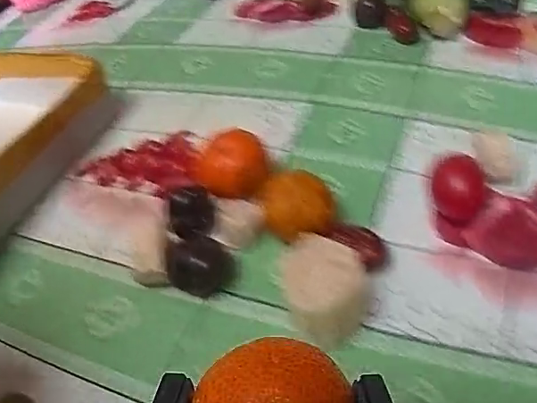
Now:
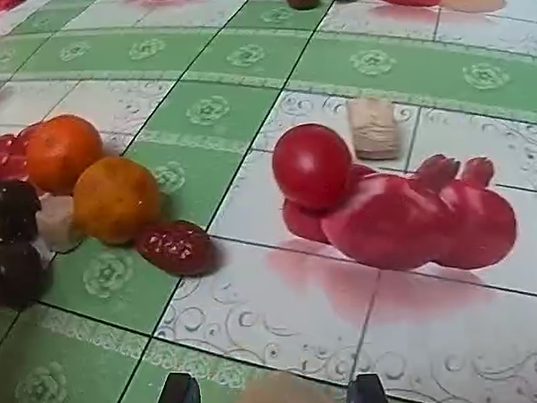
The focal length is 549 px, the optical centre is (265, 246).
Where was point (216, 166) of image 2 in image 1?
[364, 181]
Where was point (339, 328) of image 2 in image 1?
[488, 312]
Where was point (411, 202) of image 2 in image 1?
[529, 218]
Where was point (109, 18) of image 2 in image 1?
[221, 36]
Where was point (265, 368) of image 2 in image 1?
[436, 344]
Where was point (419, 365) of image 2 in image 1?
out of view
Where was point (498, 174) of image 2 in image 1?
out of view
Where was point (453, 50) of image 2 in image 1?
out of view
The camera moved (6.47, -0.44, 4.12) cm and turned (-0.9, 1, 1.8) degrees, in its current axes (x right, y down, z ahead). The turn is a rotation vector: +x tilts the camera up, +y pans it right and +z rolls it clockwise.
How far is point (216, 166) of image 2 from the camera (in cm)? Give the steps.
Same point in image 1: (364, 181)
Lens distortion: small
Corrected for the turn = (364, 181) rotated by (0.9, -1, -1.8) degrees = (352, 170)
Parallax in x = 352 − 216 = 136 px
Pixels from centre = 352 − 265 = 87 px
Depth = (focal length × move right − pixels from centre × move ahead) / parallax = (549 × 6.47 − 87 × 4.12) / 136 = (3552.03 − 358.44) / 136 = 3193.59 / 136 = 23.5 cm
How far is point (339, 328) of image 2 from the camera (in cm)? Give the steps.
Same point in image 1: (488, 312)
Lens distortion: too large to triangulate
Depth ≈ 16.8 cm
